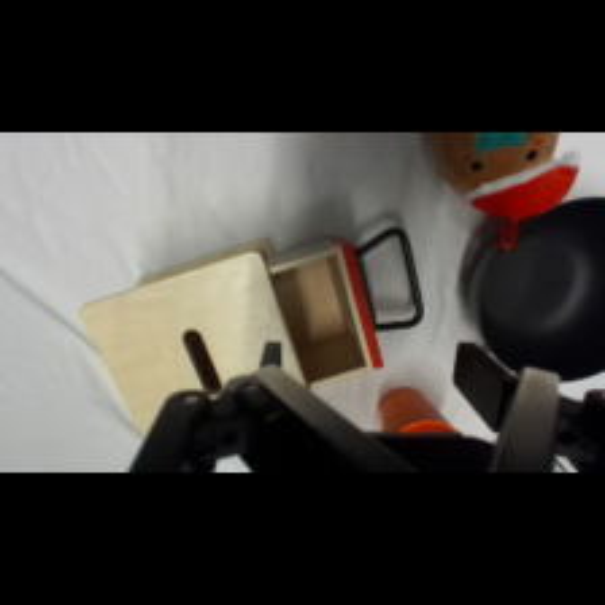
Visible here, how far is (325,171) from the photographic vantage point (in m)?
0.34

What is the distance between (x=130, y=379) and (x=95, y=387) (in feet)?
0.57

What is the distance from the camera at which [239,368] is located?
0.906ft

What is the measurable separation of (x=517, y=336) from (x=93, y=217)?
0.49 metres

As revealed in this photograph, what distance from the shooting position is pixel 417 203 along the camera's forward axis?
346mm

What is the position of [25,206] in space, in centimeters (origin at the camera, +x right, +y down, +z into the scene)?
(-29.7, -10.7, 34.9)

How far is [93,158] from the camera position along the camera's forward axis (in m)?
0.34

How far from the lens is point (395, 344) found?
391 millimetres

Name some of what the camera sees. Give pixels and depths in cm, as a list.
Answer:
- open drawer [325,314]: 37.5 cm
- box [182,338]: 26.9 cm

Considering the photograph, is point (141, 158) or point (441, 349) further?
point (441, 349)

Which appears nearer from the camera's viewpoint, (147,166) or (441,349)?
(147,166)

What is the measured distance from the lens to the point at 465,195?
0.977 feet

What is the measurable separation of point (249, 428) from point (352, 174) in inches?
11.91

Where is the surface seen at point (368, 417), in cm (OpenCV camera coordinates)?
(8.3, 14.2, 41.9)

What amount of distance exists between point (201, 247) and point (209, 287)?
0.398 ft

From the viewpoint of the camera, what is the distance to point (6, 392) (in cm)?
41.1

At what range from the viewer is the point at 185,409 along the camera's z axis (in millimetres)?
97

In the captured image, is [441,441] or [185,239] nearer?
[441,441]
